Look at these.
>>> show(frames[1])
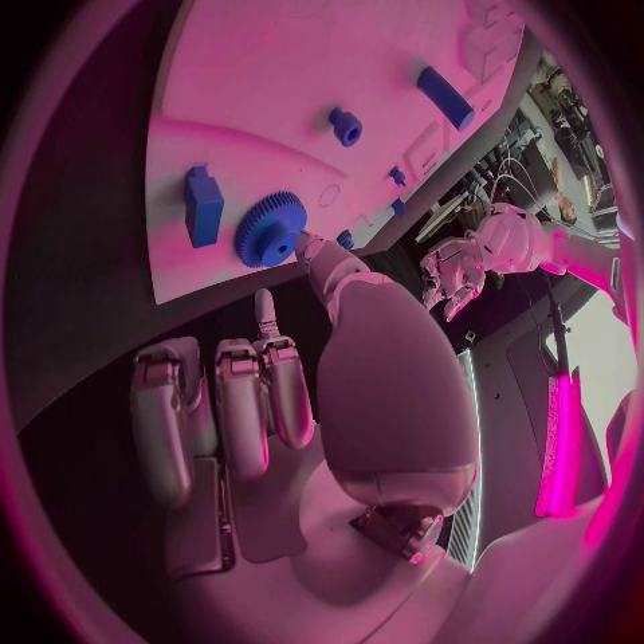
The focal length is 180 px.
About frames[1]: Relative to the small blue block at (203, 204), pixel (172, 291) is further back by 5.5 centimeters.
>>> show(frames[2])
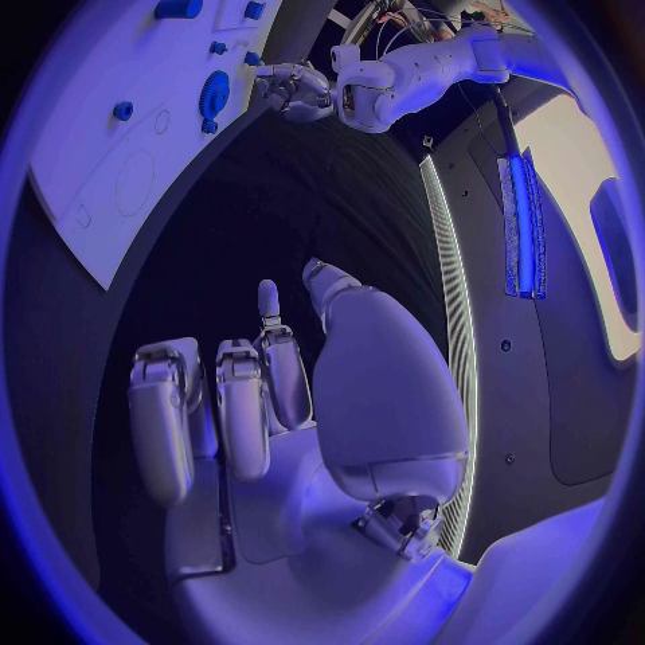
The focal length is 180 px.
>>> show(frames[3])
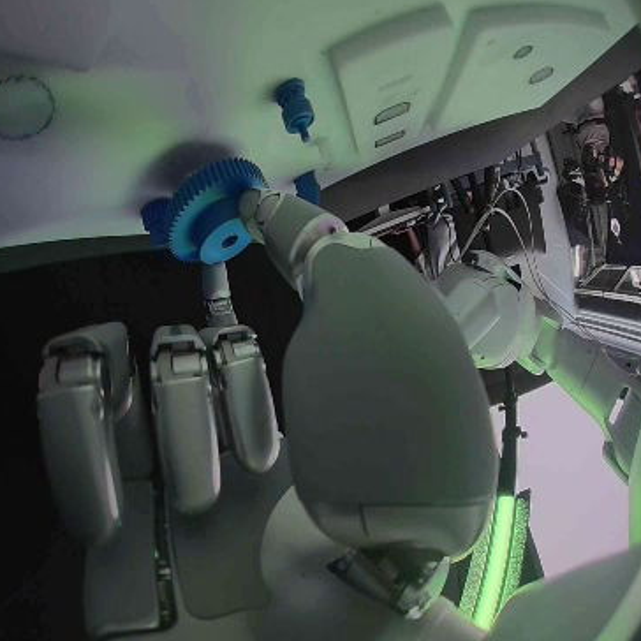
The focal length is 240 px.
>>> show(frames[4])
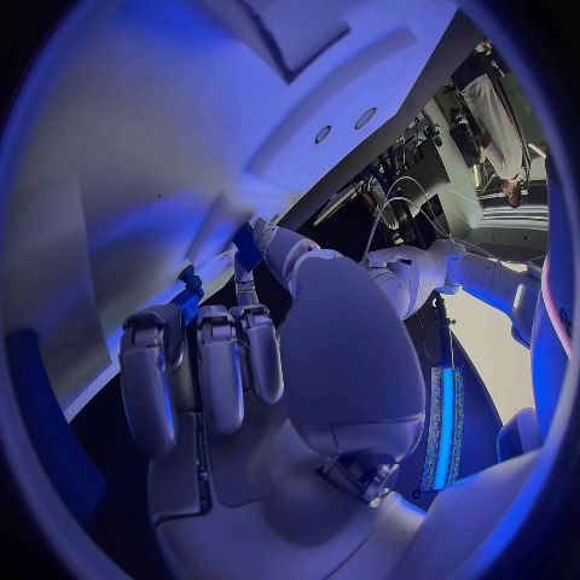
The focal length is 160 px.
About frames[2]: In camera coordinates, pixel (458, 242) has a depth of 135.5 centimeters.
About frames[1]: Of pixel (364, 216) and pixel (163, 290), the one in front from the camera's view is pixel (163, 290).
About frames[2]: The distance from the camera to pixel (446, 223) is 146.7 centimeters.
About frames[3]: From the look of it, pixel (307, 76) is 8.0 centimeters from the camera.
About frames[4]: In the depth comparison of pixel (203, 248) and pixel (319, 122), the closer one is pixel (319, 122).
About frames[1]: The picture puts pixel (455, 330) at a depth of 223.8 centimeters.
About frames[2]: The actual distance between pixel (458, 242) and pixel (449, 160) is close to 112.1 centimeters.
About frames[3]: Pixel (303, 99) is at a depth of 8.3 centimeters.
